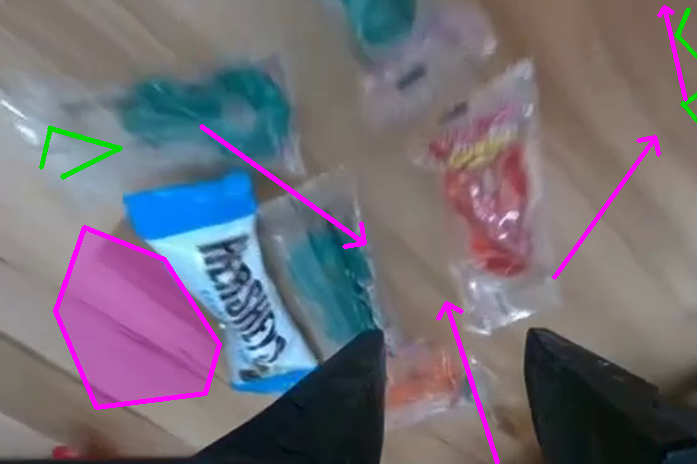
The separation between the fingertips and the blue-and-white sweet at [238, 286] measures 77 mm.
